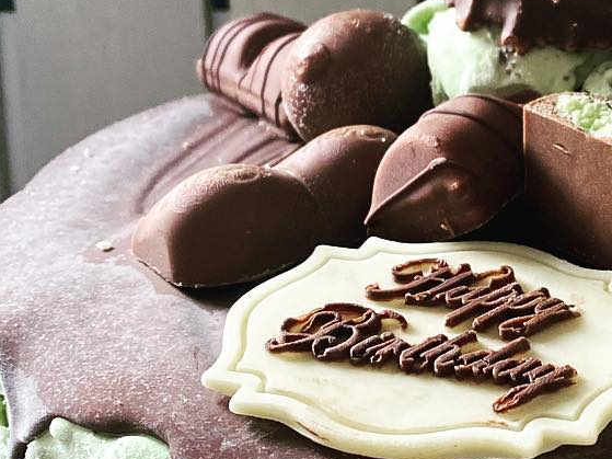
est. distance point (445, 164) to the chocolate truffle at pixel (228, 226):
3.4 cm
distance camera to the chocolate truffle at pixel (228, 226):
38.3 cm
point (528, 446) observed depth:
33.5 cm
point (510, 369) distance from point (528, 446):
1.7 cm
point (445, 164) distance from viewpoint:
38.6 cm
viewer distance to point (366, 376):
35.1 cm
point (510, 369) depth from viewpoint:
34.9 cm
